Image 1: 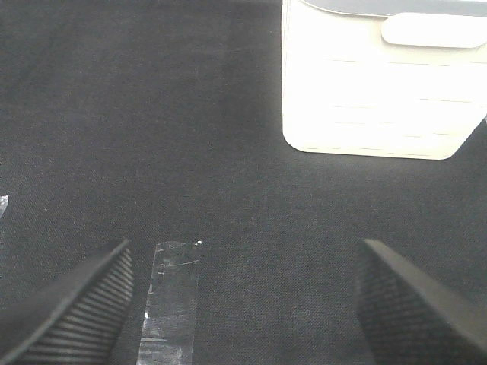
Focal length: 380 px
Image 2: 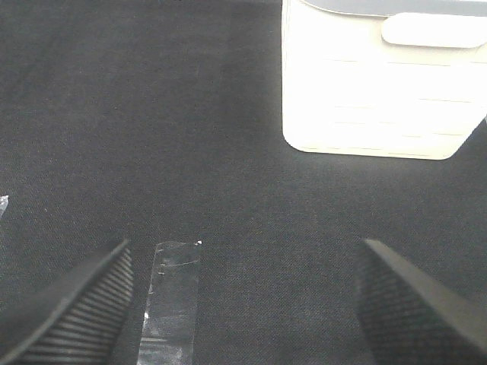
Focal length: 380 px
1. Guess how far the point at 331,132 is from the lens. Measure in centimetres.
43.8 centimeters.
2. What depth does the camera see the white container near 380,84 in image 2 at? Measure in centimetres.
37.5 centimeters.
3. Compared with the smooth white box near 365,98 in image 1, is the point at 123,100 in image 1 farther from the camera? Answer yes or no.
Yes.
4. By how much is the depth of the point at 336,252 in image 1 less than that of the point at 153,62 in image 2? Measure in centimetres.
19.0 centimeters.
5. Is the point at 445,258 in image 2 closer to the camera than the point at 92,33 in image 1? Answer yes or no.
Yes.
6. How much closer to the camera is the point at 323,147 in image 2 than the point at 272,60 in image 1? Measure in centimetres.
12.9 centimeters.
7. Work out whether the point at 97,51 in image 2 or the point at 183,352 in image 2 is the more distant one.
The point at 97,51 in image 2.
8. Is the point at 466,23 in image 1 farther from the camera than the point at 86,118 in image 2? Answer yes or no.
No.
